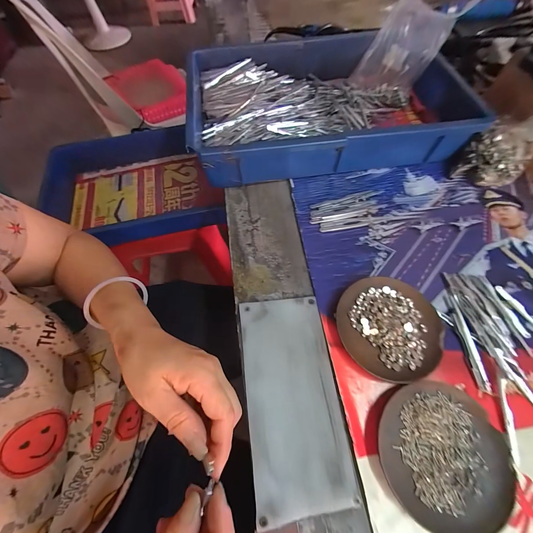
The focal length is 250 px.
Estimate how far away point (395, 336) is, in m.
0.275
